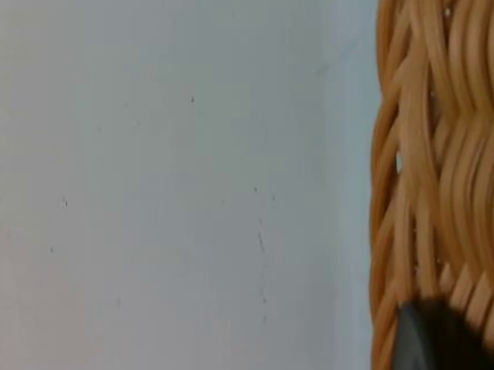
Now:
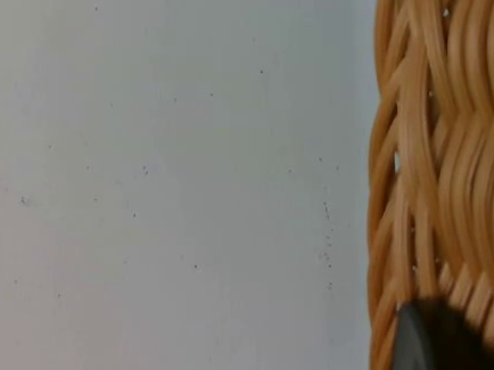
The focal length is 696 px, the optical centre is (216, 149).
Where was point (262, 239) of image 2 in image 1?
[196, 265]
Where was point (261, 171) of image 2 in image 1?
[196, 192]
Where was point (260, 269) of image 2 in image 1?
[193, 297]
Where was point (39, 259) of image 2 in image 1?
out of view
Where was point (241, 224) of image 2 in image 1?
[174, 250]
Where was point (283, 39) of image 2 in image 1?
[221, 53]
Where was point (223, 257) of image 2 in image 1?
[154, 285]
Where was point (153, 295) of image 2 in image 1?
[75, 327]
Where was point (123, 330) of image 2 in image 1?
[41, 367]
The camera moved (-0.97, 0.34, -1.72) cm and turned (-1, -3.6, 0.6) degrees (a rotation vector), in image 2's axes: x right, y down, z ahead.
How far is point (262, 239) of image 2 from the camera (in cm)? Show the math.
In image 1: (196, 265)
Lens distortion: small
With the camera's turn undone = (196, 265) rotated by (1, 3.6, -0.6) degrees = (241, 253)
Parallax in x = 241 - 262 = -21 px
Pixels from centre = 241 - 216 = 25 px
Depth = (focal length * move right - pixels from centre * move ahead) / parallax = (696 * (-0.97) - 25 * (-1.72)) / (-21) = (-675.12 - (-43)) / (-21) = -632.12 / (-21) = 30.1 cm
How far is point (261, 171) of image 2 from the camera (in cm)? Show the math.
In image 1: (196, 192)
Lens distortion: small
With the camera's turn undone = (196, 192) rotated by (1, 3.6, -0.6) degrees = (240, 180)
Parallax in x = 240 - 261 = -21 px
Pixels from centre = 240 - 216 = 24 px
Depth = (focal length * move right - pixels from centre * move ahead) / parallax = (696 * (-0.97) - 24 * (-1.72)) / (-21) = (-675.12 - (-41.28)) / (-21) = -633.84 / (-21) = 30.2 cm
